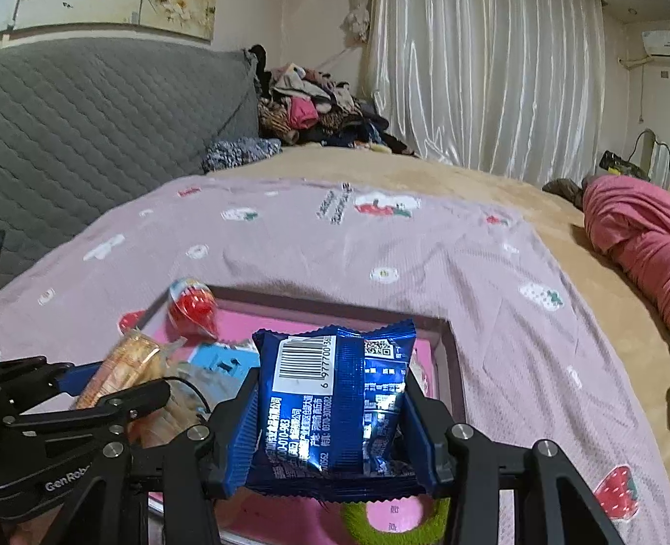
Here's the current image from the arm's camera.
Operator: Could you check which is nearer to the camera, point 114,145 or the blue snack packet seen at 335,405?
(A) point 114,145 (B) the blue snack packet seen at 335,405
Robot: (B) the blue snack packet seen at 335,405
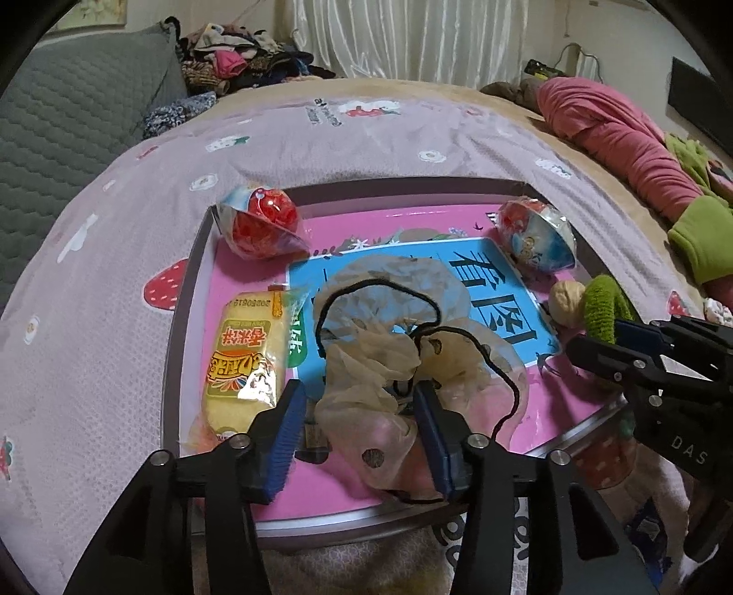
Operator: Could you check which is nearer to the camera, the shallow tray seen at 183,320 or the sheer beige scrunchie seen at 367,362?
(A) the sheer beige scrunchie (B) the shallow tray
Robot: (A) the sheer beige scrunchie
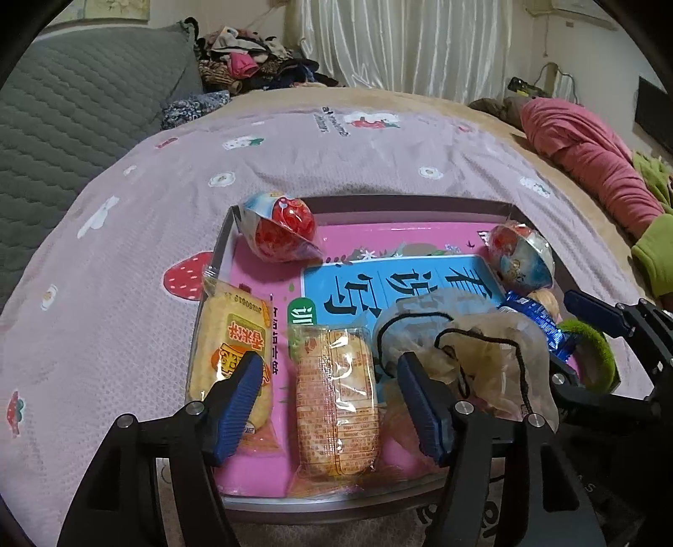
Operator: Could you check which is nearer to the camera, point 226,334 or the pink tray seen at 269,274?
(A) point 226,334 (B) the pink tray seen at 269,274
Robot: (A) point 226,334
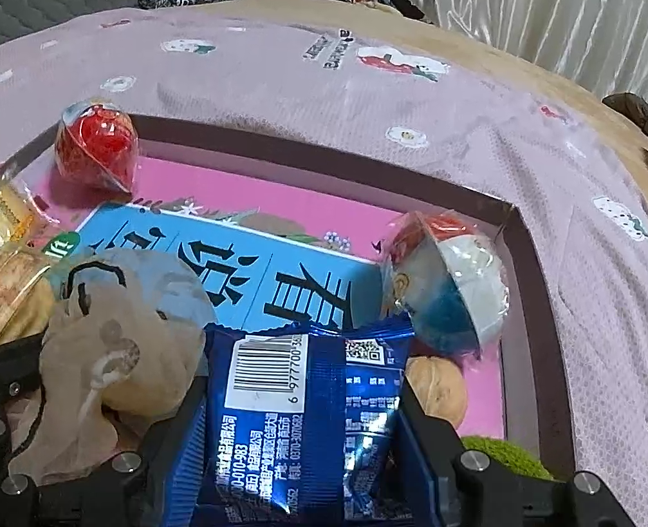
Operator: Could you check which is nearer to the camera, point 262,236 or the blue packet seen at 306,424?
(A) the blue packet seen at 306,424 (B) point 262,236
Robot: (A) the blue packet seen at 306,424
